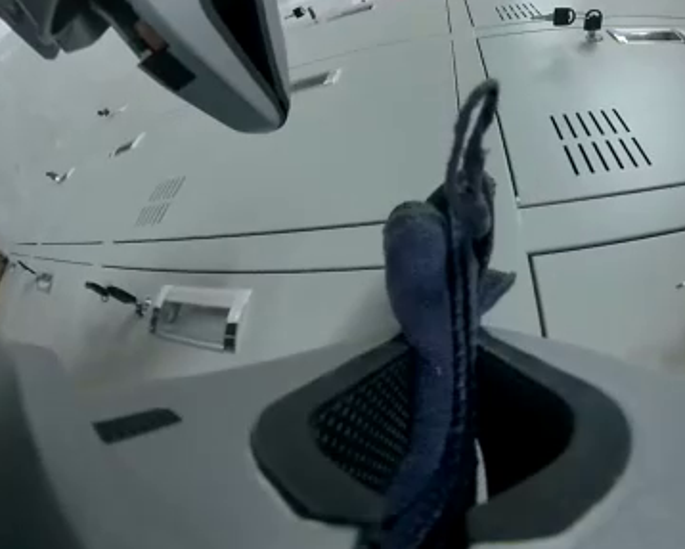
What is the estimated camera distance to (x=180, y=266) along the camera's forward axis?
0.863 ft

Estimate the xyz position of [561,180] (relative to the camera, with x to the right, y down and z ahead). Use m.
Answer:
(0.134, -0.052, 0.137)

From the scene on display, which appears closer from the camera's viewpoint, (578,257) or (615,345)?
(615,345)

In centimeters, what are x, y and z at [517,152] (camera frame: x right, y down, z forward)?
(11.7, -8.0, 15.9)

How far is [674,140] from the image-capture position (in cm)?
9.8

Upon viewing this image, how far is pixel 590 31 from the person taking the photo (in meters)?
0.156

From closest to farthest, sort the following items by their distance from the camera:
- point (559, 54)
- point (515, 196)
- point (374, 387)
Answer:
point (374, 387) → point (515, 196) → point (559, 54)

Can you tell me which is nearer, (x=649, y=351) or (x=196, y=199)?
(x=649, y=351)

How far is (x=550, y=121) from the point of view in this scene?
154 millimetres

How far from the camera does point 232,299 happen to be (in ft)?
0.717

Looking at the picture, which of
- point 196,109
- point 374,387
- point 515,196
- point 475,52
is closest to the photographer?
point 374,387

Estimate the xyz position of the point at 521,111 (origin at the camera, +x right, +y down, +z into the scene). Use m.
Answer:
(0.136, -0.124, 0.170)

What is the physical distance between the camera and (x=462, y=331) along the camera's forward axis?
9.2cm

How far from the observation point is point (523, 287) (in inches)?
5.16

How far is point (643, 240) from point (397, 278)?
0.461 ft

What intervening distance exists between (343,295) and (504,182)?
0.123 m

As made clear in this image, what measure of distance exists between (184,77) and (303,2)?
72.45 inches

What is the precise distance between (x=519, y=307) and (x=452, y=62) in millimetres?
263

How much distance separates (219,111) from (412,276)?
12.1 centimetres

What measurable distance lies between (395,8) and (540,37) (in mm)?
304

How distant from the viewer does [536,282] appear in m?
0.129

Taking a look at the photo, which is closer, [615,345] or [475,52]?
[615,345]

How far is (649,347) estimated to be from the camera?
90mm
